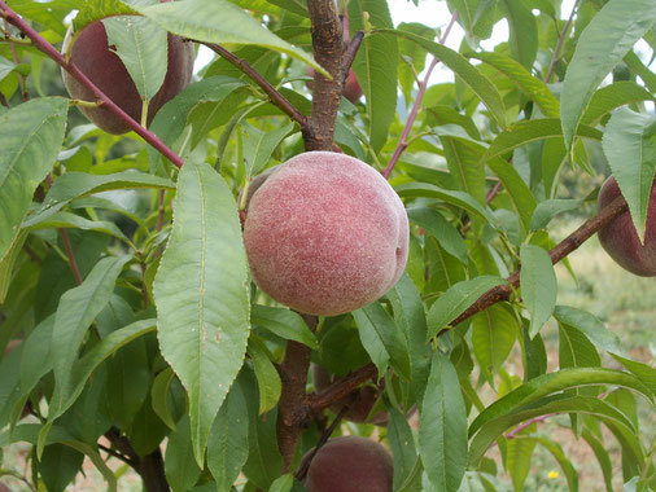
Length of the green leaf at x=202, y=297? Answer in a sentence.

Measured along its longest side, the green leaf at x=202, y=297 is about 11.0 centimeters.

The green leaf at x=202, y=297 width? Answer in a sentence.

The green leaf at x=202, y=297 is approximately 3.4 centimeters in width.

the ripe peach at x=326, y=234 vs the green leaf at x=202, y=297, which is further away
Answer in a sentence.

As for the ripe peach at x=326, y=234 and the green leaf at x=202, y=297, the farther away is the ripe peach.

